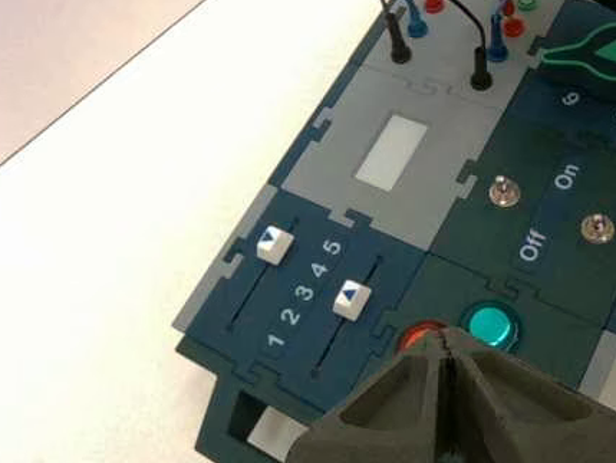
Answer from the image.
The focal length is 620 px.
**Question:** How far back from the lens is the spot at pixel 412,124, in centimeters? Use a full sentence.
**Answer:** The camera sees the spot at pixel 412,124 at a depth of 37.4 centimeters.

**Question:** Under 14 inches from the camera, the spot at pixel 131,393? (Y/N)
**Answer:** N

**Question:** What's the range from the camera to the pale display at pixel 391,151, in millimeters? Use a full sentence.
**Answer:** The pale display at pixel 391,151 is at a depth of 370 millimeters.

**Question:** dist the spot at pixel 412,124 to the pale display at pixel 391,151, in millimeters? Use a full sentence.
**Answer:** A straight line from the spot at pixel 412,124 to the pale display at pixel 391,151 would be 22 millimeters long.

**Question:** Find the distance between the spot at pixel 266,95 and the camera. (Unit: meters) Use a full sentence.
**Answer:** The spot at pixel 266,95 appears at a camera distance of 0.530 meters.

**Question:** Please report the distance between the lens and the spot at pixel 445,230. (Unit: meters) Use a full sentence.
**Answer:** The distance between the lens and the spot at pixel 445,230 is 0.337 meters.

